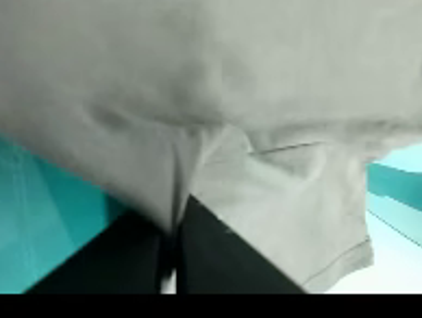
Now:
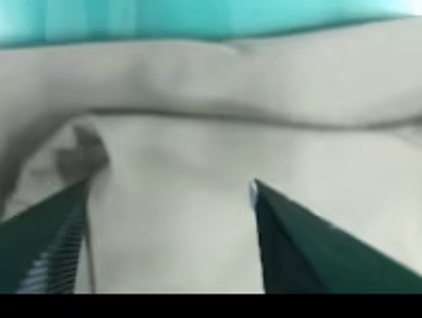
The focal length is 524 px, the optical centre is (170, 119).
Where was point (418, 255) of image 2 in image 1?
[306, 90]
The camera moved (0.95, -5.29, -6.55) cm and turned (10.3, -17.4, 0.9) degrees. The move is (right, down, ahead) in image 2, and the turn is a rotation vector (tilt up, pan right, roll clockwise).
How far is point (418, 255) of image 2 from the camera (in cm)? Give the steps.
Match in image 1: (306, 90)
Lens distortion: small
Without the rotation = (306, 90) rotated by (-10.3, 17.4, -0.9) degrees = (499, 184)
Parallax in x = 499 - 418 = 81 px
Pixels from centre = 499 - 170 = 329 px
Depth = (focal length * move right - pixels from centre * move ahead) / parallax = (524 * 0.95 - 329 * (-6.55)) / 81 = (497.8 - (-2154.95)) / 81 = 2652.75 / 81 = 32.8 cm
